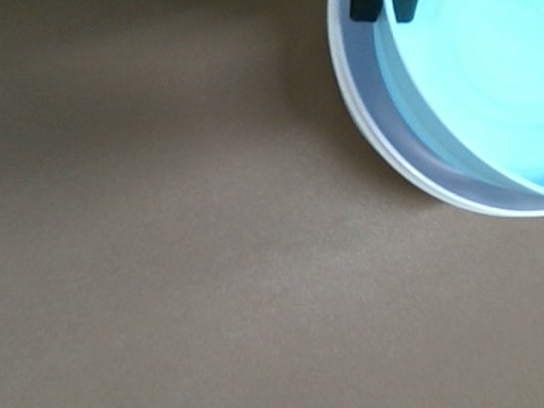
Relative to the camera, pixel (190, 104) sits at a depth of 212 mm.
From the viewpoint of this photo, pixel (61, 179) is 209 mm away.
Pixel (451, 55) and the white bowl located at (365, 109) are 33 mm apart.
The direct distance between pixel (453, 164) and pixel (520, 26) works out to 55 mm.
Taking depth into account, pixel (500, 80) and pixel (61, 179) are 150 mm apart.
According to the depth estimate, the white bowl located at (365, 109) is 197 mm from the camera.
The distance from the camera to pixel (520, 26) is 186 mm.
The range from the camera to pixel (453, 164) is 175 mm.
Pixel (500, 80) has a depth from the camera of 185 mm.
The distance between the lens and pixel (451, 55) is 184 mm.
